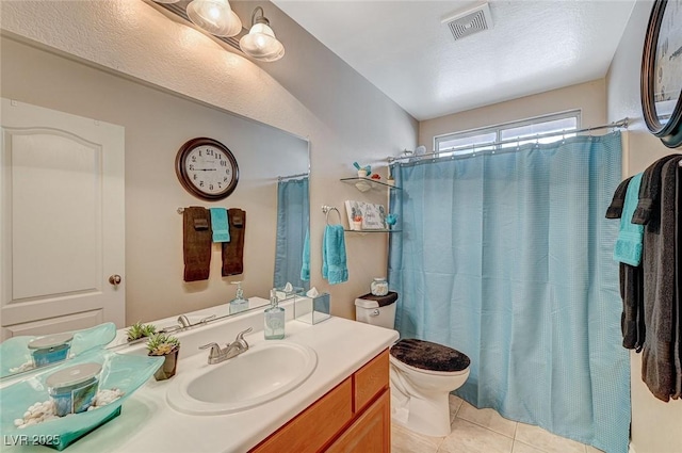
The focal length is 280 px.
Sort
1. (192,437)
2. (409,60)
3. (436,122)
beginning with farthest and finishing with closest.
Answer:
(436,122), (409,60), (192,437)

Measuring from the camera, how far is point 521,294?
74.5 inches

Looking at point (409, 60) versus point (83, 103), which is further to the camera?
point (409, 60)

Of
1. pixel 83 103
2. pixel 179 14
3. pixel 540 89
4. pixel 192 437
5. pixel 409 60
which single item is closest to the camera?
pixel 192 437

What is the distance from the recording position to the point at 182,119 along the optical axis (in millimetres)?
1085

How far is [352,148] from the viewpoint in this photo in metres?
2.04

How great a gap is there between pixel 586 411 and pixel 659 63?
73.7 inches

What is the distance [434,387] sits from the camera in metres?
1.66

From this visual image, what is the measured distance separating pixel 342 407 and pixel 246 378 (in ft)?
1.22

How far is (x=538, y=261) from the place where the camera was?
187cm

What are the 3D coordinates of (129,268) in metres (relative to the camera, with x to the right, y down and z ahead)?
(-0.71, 0.14, 0.94)

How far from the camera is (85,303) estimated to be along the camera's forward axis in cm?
86

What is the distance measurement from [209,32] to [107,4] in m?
0.32

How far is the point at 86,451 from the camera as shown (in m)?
0.60

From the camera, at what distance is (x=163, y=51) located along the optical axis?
1029mm

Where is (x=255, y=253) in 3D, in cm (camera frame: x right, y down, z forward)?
(-41, 13, 134)

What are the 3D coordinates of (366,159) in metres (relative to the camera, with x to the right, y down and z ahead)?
(0.20, -0.53, 2.20)

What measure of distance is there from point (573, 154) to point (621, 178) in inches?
11.0

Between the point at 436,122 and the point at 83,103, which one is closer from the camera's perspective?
the point at 83,103

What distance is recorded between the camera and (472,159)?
2.13m

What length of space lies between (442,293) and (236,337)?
1606mm

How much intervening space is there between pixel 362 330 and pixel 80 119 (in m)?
1.28

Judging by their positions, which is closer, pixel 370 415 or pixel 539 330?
pixel 370 415
